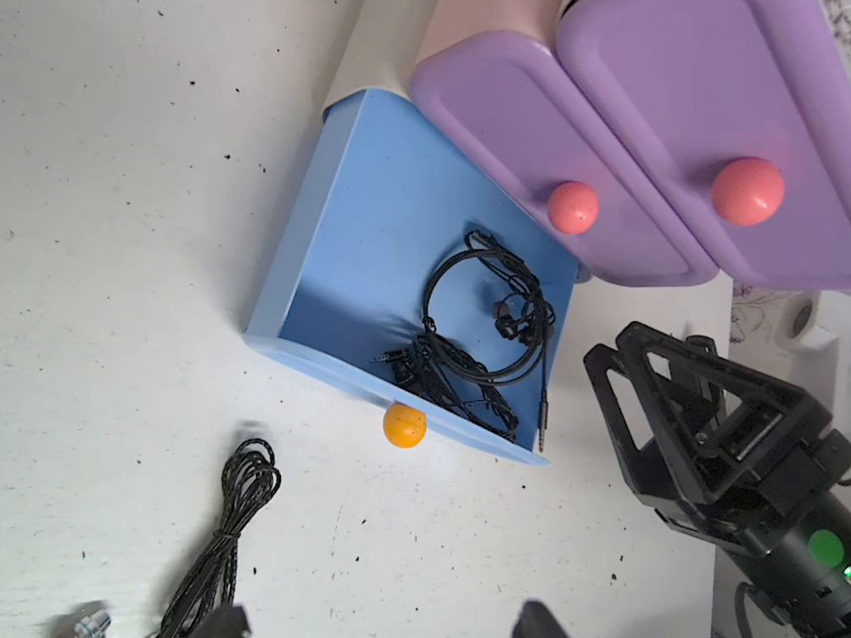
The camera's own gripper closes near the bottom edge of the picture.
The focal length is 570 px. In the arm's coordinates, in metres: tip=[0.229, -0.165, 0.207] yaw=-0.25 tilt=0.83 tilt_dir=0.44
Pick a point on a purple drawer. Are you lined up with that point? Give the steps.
Purple drawer: pixel (497, 92)
Where the gripper would land, going straight down: (88, 440)
Offset right in the picture ≈ 0.124 m
Offset up in the picture ≈ 0.134 m
Picture right, in the arm's axes = (cos(yaw), sin(yaw)) = (cos(-0.25), sin(-0.25)) = (0.969, -0.247)
Picture up, in the arm's axes = (-sin(yaw), cos(yaw)) = (0.247, 0.969)
Move = offset right * picture right + offset up * picture up = 0.124 * (0.969, -0.247) + 0.134 * (0.247, 0.969) = (0.153, 0.099) m
Target = tip + move = (0.229, -0.165) + (0.153, 0.099) = (0.382, -0.066) m
Distance to move = sqrt(0.153^2 + 0.099^2) = 0.182 m
Lined up (within 0.02 m)? 0.182 >= 0.02, so no
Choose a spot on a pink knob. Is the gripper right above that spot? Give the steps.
Pink knob: pixel (746, 195)
Where the gripper would land, going straight down: (88, 440)
Offset right in the picture ≈ 0.179 m
Offset up in the picture ≈ 0.090 m
Picture right, in the arm's axes = (cos(yaw), sin(yaw)) = (cos(-0.25), sin(-0.25)) = (0.969, -0.247)
Picture up, in the arm's axes = (-sin(yaw), cos(yaw)) = (0.247, 0.969)
Move = offset right * picture right + offset up * picture up = 0.179 * (0.969, -0.247) + 0.090 * (0.247, 0.969) = (0.196, 0.043) m
Target = tip + move = (0.229, -0.165) + (0.196, 0.043) = (0.425, -0.122) m
Distance to move = sqrt(0.196^2 + 0.043^2) = 0.201 m
Lined up (within 0.02 m)? 0.201 >= 0.02, so no
